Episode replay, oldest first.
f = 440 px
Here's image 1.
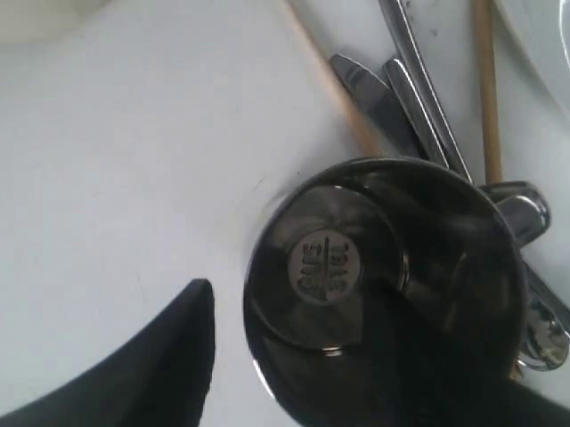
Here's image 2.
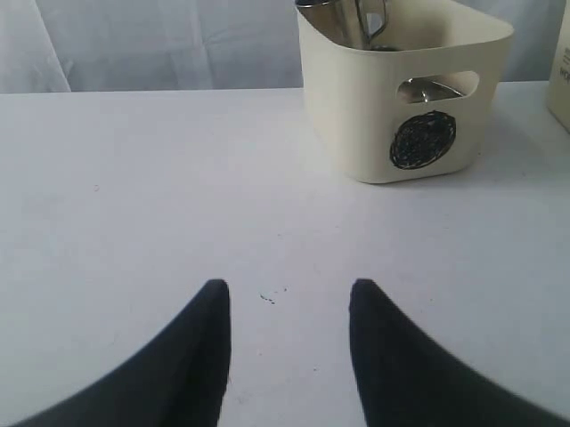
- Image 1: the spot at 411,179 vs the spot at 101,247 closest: spot at 411,179
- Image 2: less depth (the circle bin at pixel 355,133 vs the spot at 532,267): spot at 532,267
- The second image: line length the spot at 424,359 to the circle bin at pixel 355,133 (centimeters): 35.8
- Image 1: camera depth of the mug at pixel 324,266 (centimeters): 19.8
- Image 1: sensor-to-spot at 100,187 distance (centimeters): 18.9
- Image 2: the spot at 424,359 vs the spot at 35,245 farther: spot at 35,245
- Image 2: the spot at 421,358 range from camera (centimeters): 7.9
